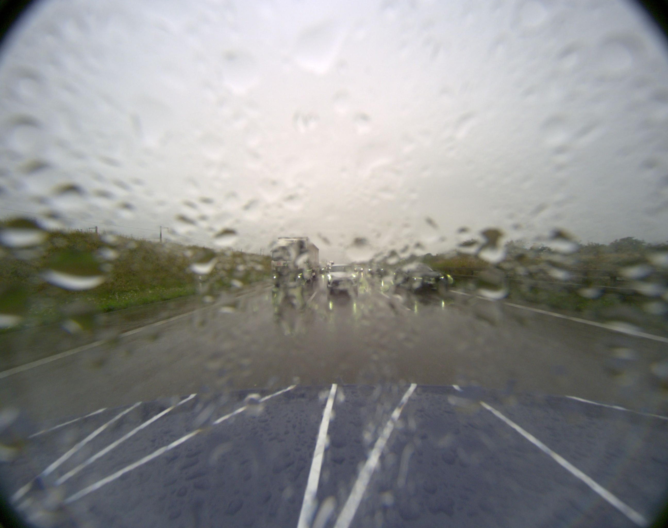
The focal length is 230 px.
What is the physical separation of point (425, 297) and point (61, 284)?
57.6 feet

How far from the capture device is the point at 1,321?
6630 millimetres

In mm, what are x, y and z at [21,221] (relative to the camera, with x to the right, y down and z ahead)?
(-17001, -2432, 12688)

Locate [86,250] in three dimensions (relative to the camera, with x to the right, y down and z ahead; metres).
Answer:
(-15.85, -1.03, 14.94)

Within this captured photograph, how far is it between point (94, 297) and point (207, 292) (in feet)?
18.2

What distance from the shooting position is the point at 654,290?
619cm

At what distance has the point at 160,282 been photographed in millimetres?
16509

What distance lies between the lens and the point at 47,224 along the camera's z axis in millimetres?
15420

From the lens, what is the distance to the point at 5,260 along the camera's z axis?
34.8 ft

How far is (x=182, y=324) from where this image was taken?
713cm

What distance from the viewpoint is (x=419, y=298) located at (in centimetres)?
1065

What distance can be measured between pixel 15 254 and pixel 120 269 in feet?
13.7

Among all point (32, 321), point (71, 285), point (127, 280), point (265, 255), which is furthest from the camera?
point (265, 255)

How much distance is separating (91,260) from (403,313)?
1817 cm

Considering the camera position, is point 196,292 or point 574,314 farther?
point 196,292

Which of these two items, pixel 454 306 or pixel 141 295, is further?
pixel 141 295

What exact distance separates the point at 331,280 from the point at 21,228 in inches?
674

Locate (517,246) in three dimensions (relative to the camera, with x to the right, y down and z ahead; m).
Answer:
(57.30, -6.17, 73.70)

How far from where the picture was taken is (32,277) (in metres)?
10.5

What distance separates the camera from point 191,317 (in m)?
8.11

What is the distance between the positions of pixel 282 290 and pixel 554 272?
14987 millimetres

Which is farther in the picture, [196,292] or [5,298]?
[196,292]

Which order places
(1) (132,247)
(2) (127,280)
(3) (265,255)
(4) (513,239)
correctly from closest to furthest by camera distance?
(2) (127,280) < (1) (132,247) < (3) (265,255) < (4) (513,239)
